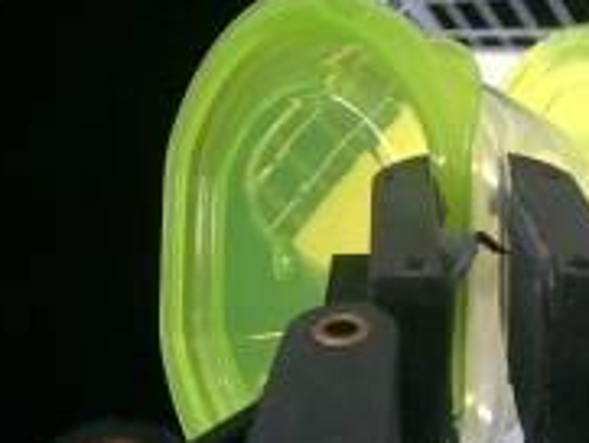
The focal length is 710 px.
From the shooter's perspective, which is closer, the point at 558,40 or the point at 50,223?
the point at 558,40

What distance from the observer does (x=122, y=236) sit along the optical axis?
122.4cm

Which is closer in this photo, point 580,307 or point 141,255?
point 580,307

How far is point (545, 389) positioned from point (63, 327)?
121.4 centimetres

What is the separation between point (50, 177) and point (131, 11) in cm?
28.6

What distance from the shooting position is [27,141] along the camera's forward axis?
112.6cm

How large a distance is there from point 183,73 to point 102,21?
0.485 ft

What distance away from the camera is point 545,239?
0.083 meters

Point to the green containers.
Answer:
[317, 226]

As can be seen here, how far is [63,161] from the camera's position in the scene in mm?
1156

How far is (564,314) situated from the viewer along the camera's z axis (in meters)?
0.076

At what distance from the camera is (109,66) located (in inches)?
45.30

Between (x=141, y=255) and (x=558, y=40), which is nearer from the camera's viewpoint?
(x=558, y=40)

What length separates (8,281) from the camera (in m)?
1.165

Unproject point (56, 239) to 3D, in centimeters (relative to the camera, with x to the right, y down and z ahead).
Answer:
(-36.4, 2.5, 118.1)

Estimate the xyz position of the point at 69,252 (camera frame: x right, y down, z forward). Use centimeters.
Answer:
(-34.8, 4.7, 119.6)

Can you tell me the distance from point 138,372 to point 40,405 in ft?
0.507

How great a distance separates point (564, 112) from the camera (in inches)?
9.56
